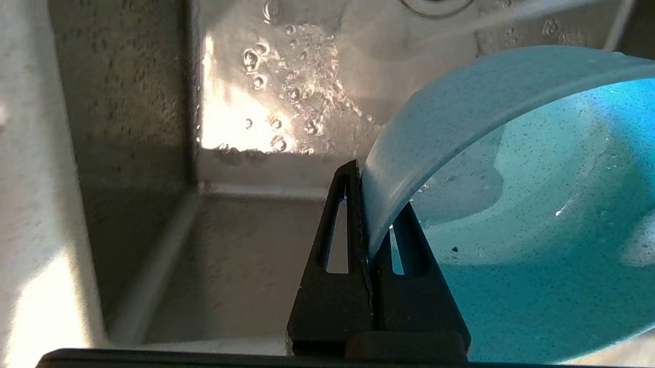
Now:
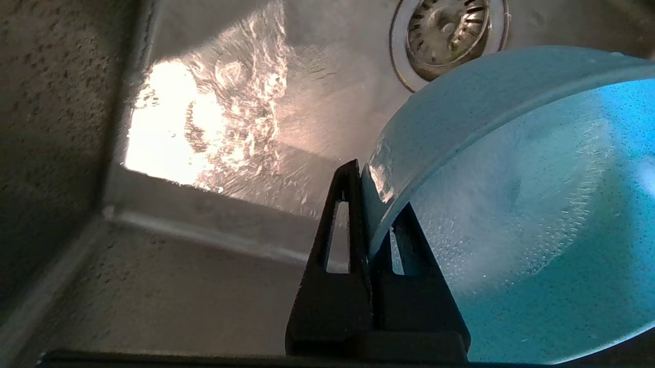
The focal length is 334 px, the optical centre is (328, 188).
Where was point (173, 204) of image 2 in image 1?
[247, 170]
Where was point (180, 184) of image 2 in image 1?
[248, 151]
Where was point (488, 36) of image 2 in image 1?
out of view
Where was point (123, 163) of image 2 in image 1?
[201, 144]
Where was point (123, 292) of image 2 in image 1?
[228, 238]
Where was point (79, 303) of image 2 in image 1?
[198, 248]
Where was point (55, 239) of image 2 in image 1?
[170, 204]
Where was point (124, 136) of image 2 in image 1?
[197, 121]
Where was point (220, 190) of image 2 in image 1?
[281, 149]
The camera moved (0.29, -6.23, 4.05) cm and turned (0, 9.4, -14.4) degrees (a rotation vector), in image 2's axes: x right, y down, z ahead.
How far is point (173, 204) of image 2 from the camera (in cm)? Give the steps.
Match in image 1: (247, 170)
Lens distortion: small
With the camera's turn undone = (247, 170) rotated by (0, -9.4, 14.4) degrees = (194, 141)
Shift in y = 141 - 204 = -63 px
Pixels from centre = 141 - 188 = -47 px
Depth = (focal length * move down - pixels from centre * move ahead) / shift = (334 * (-6.23) - (-47) * 4.05) / (-63) = (-2080.82 - (-190.35)) / (-63) = -1890.47 / (-63) = 30.0 cm
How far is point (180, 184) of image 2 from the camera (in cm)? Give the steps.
Match in image 1: (248, 151)
Lens distortion: small
With the camera's turn undone = (248, 151) rotated by (0, -9.4, 14.4) degrees = (200, 122)
Shift in y = 122 - 184 = -62 px
Pixels from centre = 122 - 188 = -66 px
Depth = (focal length * move down - pixels from centre * move ahead) / shift = (334 * (-6.23) - (-66) * 4.05) / (-62) = (-2080.82 - (-267.3)) / (-62) = -1813.52 / (-62) = 29.3 cm
